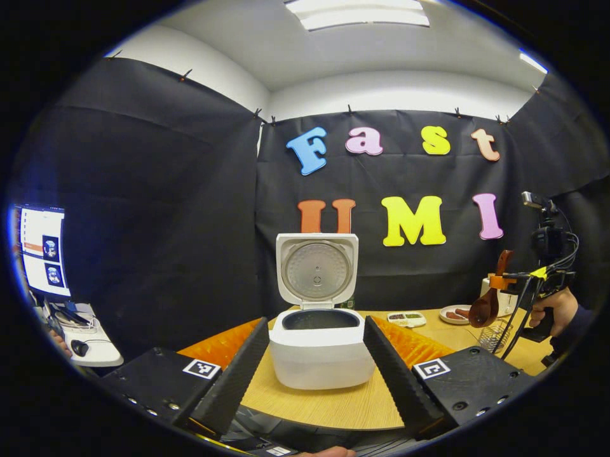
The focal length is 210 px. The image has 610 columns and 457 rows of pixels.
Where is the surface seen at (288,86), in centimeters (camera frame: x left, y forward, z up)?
(27.1, 193.1, 201.3)

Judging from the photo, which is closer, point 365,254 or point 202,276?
point 202,276

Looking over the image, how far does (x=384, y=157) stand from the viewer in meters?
1.040

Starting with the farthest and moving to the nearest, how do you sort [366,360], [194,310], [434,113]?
[434,113]
[194,310]
[366,360]

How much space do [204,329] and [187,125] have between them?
3.659 feet

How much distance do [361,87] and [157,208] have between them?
6.984ft

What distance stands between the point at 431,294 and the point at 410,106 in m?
1.394

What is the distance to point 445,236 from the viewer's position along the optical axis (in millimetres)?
873

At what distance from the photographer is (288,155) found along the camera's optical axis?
121.9 cm

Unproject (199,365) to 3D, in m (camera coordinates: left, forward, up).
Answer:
(0.053, 0.064, -0.073)

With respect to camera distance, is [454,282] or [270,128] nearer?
[454,282]

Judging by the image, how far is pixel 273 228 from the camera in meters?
1.147

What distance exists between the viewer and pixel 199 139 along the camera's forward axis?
2.696 ft

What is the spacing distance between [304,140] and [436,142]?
83.8cm

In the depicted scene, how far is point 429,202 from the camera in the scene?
936 mm

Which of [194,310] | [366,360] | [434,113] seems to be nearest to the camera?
[366,360]

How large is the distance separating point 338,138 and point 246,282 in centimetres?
111.8

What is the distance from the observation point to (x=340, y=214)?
1080 millimetres

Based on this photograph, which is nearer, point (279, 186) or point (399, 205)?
point (399, 205)

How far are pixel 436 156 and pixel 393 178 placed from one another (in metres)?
0.334

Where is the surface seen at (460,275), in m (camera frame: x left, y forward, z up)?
(-0.803, 0.799, -0.282)

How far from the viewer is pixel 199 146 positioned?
82.7 centimetres

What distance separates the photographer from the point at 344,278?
54.9 cm
